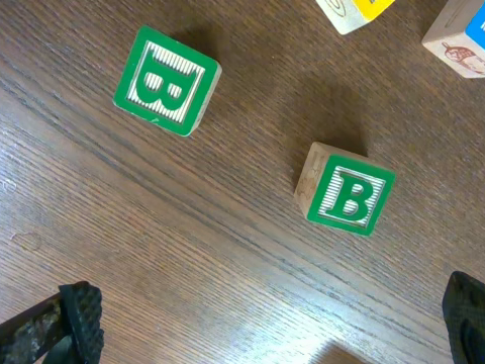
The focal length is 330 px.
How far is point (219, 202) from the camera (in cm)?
16.4
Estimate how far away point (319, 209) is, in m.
0.136
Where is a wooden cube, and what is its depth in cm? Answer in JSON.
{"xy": [350, 14], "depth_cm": 12.7}
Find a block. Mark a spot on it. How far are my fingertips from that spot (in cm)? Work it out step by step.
Where the fingertips would meet: at (259, 298), depth ≈ 9.5 cm
Block: at (171, 75), depth ≈ 12.0 cm
Ahead = object depth - fingertip depth = 12.0 - 9.5 = 2.5 cm
Right of the fingertips ≈ -3.2 cm
Down from the fingertips ≈ -7.3 cm
Total distance = √(ahead² + right² + down²) = √(2.5² + (-3.2)² + (-7.3)²) = 8.4 cm
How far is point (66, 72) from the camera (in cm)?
14.3
